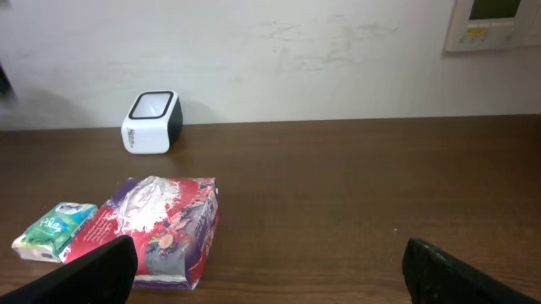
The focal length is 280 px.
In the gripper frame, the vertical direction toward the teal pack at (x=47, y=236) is down.
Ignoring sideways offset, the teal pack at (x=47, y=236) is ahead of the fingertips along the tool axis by 16.4 centimeters.
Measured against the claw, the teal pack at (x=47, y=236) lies left.
